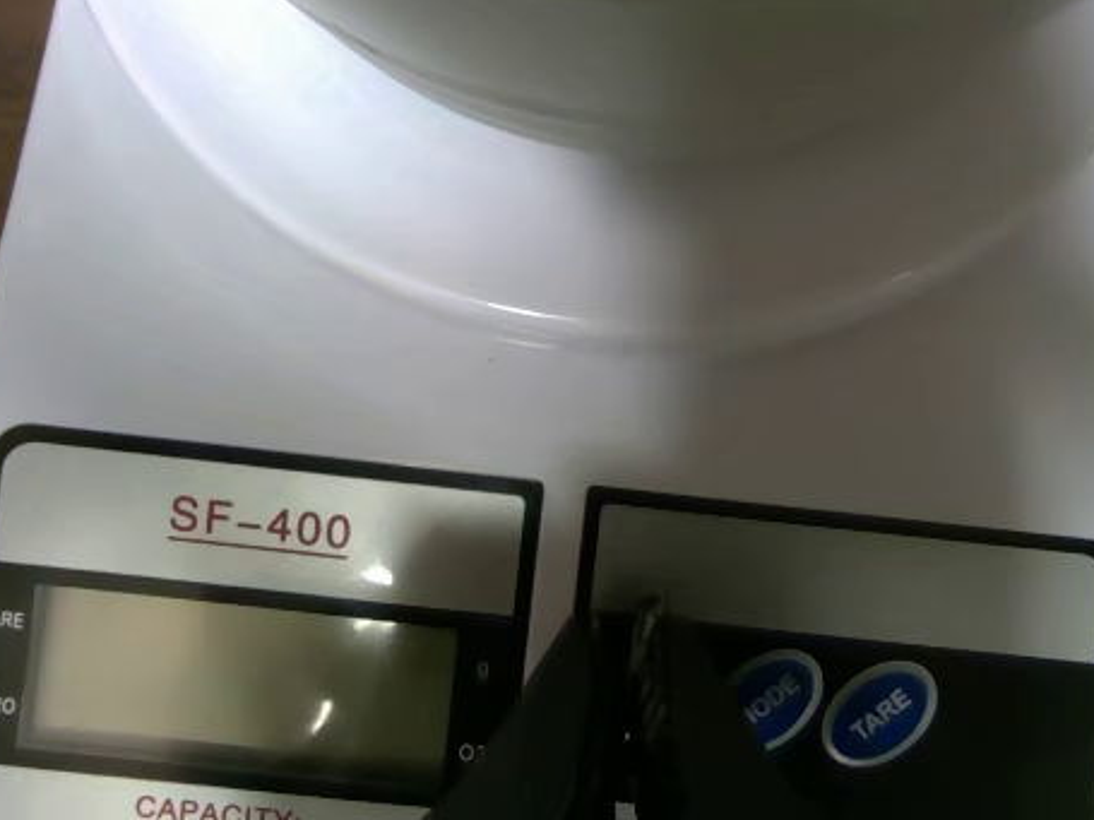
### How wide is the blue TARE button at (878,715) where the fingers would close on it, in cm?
1.1cm.

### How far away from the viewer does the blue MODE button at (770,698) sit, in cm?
9.6cm.

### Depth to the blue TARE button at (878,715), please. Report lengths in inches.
3.8in.

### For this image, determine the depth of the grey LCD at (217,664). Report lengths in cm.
9.5cm.

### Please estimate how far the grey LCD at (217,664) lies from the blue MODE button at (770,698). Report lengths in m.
0.068m.

